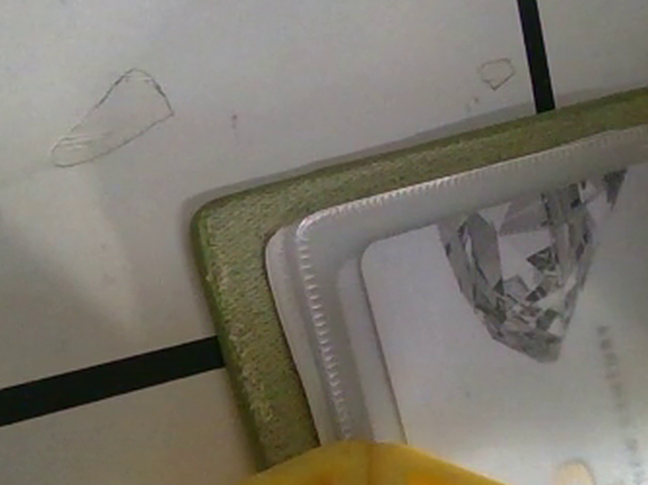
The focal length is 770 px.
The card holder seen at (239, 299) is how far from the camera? 9.5cm
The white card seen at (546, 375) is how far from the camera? 10.4cm
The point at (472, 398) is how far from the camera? 10.1cm
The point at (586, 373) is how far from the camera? 10.6cm
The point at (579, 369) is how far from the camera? 10.5cm
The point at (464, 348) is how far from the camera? 10.1cm
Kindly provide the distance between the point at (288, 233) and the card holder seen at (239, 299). 1.0cm
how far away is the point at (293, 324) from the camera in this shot 9.7cm
